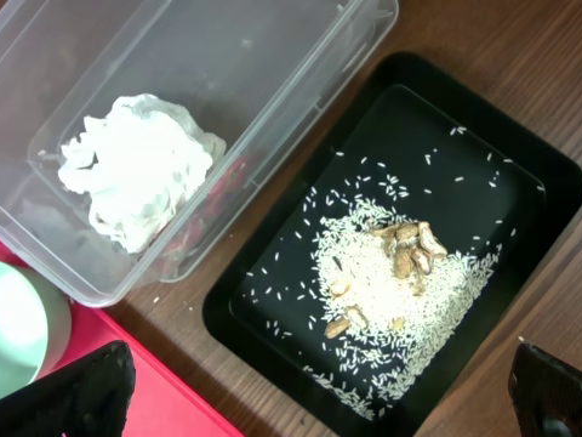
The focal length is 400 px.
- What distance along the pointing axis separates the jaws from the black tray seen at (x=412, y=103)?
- 276 mm
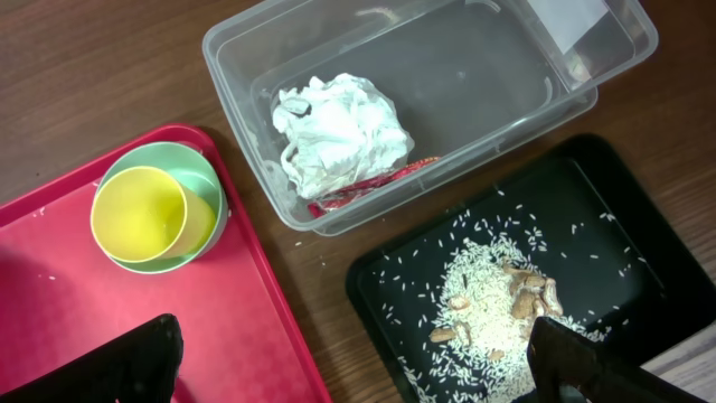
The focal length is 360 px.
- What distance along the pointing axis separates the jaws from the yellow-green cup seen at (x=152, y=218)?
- 219 mm
